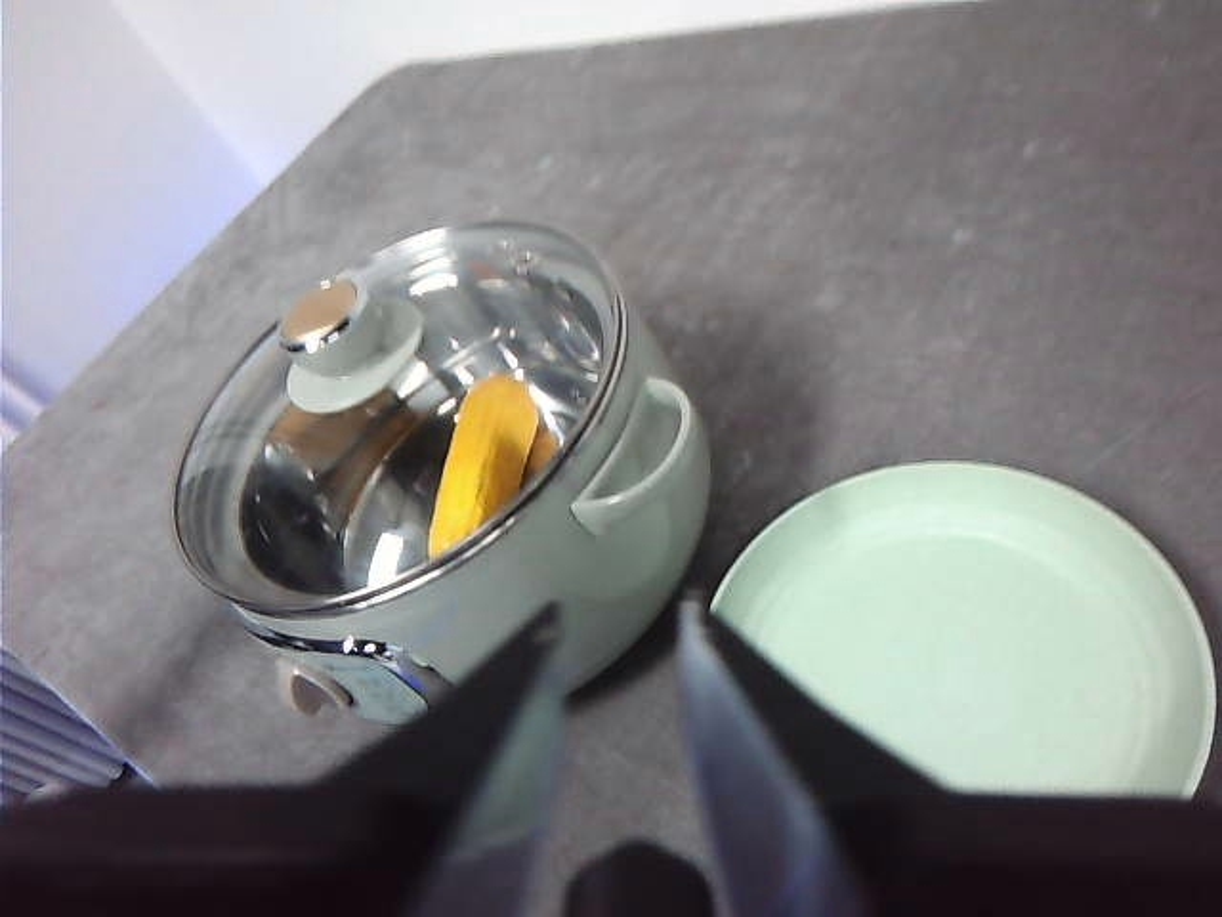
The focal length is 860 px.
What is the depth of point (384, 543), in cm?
50.7
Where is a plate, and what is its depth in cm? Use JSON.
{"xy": [969, 610], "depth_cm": 38.0}
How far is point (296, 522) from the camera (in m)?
0.473
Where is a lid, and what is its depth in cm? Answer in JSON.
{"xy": [316, 453], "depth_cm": 49.4}
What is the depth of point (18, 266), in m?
1.287
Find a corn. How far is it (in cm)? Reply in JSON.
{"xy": [499, 419], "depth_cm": 47.0}
